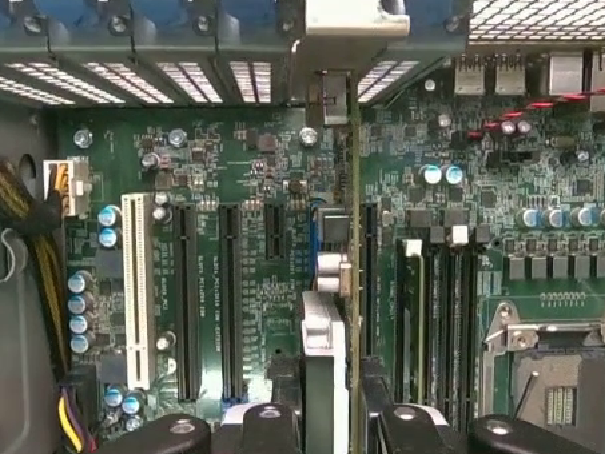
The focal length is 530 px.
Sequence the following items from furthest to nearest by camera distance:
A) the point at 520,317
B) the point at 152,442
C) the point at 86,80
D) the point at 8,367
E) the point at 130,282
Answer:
1. the point at 520,317
2. the point at 130,282
3. the point at 8,367
4. the point at 86,80
5. the point at 152,442

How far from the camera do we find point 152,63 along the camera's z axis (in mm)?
140

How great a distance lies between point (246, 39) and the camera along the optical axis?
0.13 meters

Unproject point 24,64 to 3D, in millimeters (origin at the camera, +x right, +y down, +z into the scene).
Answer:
(-74, -43, 137)

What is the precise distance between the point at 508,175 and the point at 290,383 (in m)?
0.16

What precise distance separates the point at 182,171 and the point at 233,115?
0.111 ft

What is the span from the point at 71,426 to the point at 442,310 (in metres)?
0.17

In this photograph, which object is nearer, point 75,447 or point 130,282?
point 75,447

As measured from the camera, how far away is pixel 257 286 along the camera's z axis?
0.791 feet

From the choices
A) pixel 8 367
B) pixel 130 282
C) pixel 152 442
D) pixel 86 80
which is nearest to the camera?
pixel 152 442

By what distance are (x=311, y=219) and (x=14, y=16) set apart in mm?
147

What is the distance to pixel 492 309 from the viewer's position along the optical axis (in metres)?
0.25

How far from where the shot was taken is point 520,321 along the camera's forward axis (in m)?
0.25

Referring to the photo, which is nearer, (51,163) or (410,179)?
(51,163)

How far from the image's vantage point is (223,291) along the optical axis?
0.24m

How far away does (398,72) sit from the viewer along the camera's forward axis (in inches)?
6.23

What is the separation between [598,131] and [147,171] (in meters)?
0.21

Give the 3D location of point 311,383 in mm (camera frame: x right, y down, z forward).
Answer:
(2, 39, 132)

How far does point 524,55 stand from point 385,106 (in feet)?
0.20

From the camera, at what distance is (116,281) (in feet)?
0.78

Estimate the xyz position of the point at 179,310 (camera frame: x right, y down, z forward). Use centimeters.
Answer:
(-5.6, 3.8, 23.8)

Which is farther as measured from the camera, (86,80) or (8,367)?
(8,367)

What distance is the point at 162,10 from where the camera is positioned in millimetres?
115
